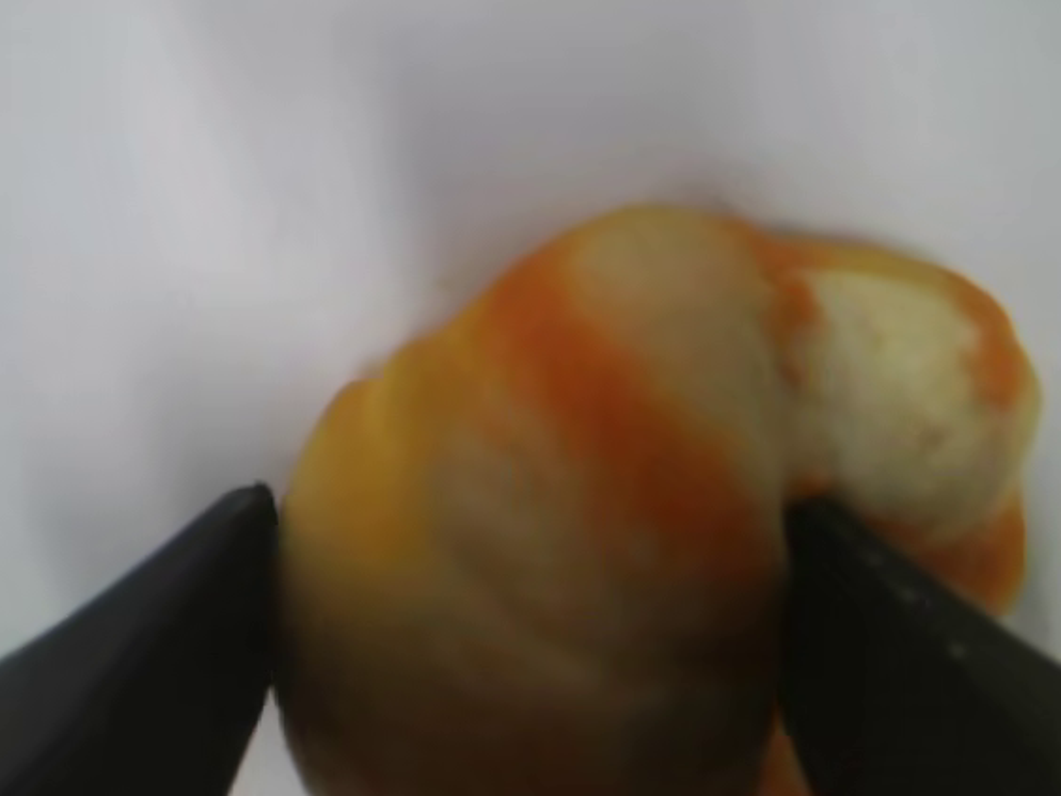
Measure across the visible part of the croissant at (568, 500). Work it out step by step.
Actual span ≈ 9.8 cm
Edges: (285, 500), (1020, 500)
Apparent span = 1020 − 285 = 735 px
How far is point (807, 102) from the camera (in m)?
0.121
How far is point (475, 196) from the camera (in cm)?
12.1
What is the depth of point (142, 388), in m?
0.126
